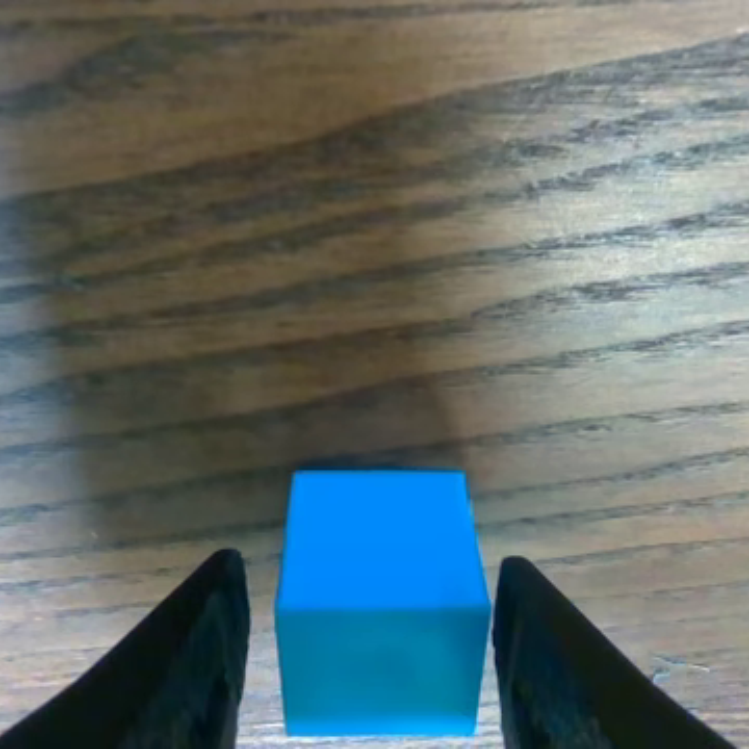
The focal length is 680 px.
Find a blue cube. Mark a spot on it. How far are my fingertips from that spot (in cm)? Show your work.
Where the fingertips would meet: at (369, 590), depth ≈ 9.9 cm
Blue cube: at (381, 585), depth ≈ 8.2 cm
Ahead = object depth − fingertip depth = 8.2 − 9.9 = -1.7 cm
Right of the fingertips ≈ 0.1 cm
Down from the fingertips ≈ -0.6 cm
Straight-line distance = √(ahead² + right² + down²) = √((-1.7)² + 0.1² + (-0.6)²) = 1.8 cm
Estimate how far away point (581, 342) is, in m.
0.09
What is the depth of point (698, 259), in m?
0.09
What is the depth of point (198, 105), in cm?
7.6
